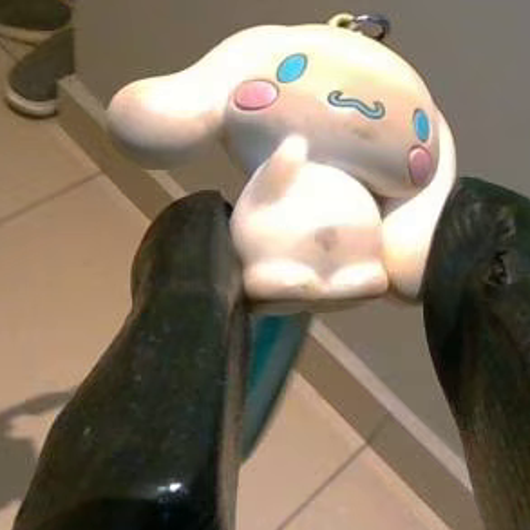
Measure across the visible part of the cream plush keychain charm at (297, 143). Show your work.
Physical span ≈ 4.2 cm
Opposite edges: (215, 47), (420, 286)
Apparent span = √((420 - 215)² + (286 - 47)²) = 315 px
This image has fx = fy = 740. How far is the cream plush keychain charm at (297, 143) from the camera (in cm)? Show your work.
Distance from the camera = focal length · physical span / apparent span = 740 · 4.2 / 315 = 9.9 cm
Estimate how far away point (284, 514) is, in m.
0.82
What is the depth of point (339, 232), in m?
0.09
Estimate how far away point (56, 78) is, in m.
1.16
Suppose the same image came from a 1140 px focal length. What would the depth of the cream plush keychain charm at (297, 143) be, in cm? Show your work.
Distance from the camera = focal length · physical span / apparent span = 1140 · 4.2 / 315 = 15.2 cm
